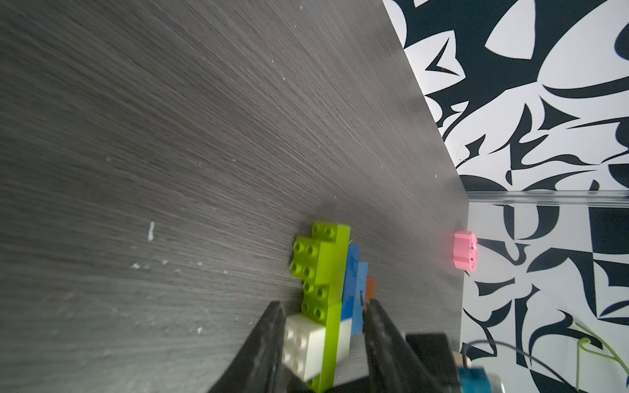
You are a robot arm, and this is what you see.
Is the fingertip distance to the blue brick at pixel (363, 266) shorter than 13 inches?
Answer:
Yes
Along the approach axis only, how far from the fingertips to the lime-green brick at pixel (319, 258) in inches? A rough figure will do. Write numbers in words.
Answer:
Three inches
